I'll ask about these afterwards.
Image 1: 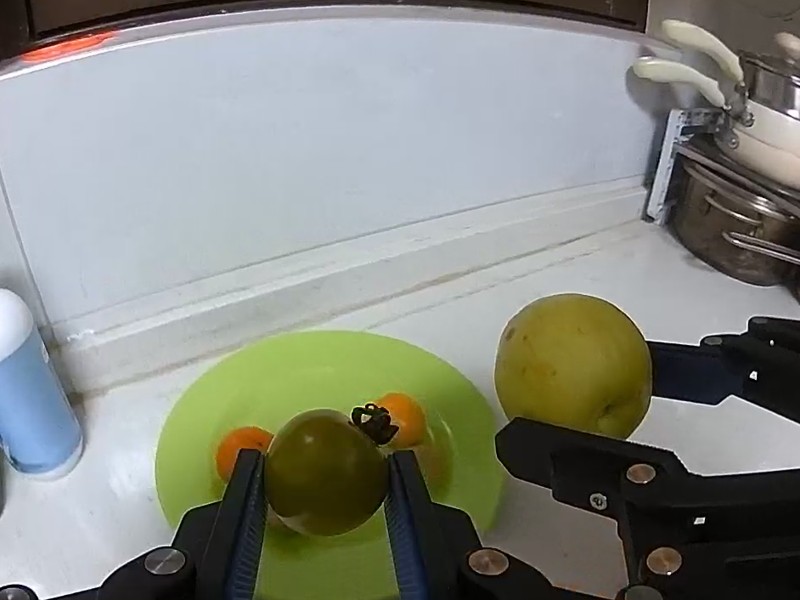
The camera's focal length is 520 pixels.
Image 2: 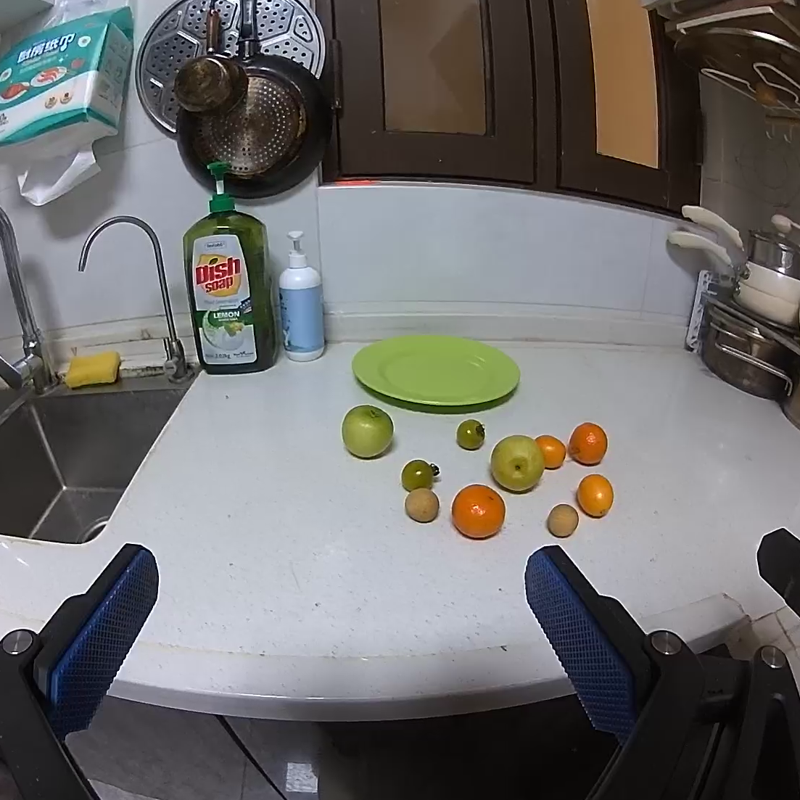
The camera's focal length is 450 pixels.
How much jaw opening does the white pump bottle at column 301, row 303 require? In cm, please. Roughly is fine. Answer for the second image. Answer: 6
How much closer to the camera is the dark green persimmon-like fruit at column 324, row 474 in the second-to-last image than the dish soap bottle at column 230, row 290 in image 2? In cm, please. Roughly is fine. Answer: 45
